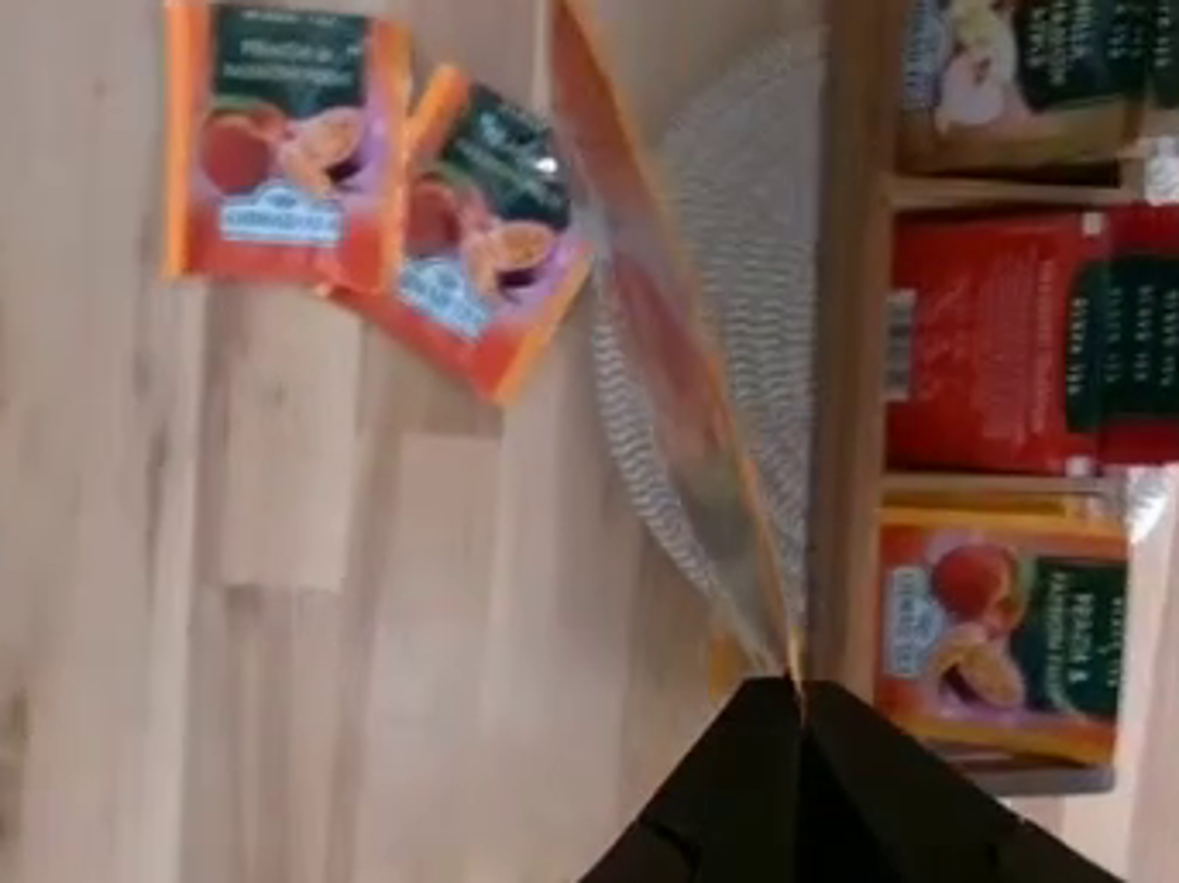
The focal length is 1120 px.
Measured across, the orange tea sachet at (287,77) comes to 2.5 inches.
